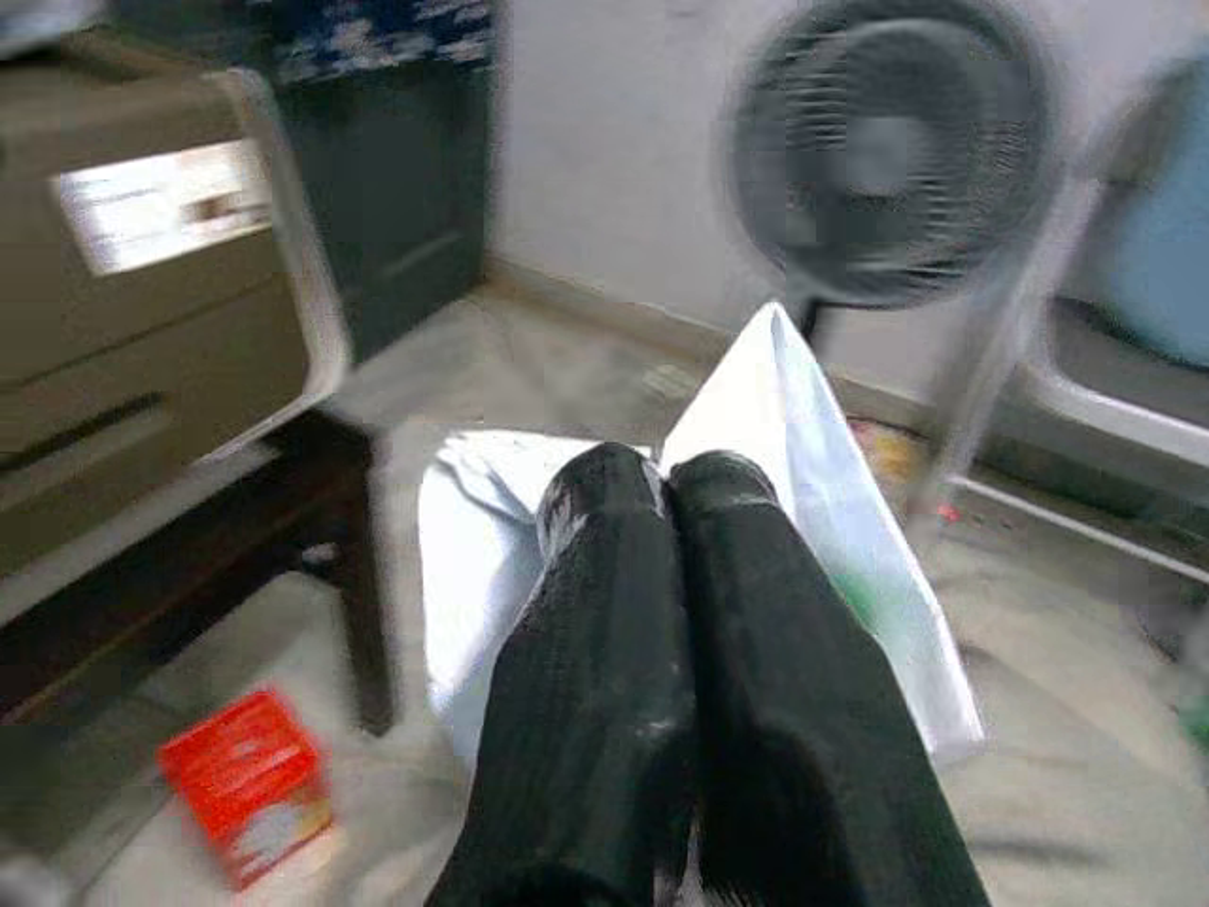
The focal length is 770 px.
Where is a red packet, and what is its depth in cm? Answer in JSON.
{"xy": [248, 783], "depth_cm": 71.1}
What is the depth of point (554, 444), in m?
0.114
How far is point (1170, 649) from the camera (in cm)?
110.2
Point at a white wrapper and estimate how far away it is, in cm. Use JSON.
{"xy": [813, 456], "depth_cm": 12.2}
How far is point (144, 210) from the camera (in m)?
0.407
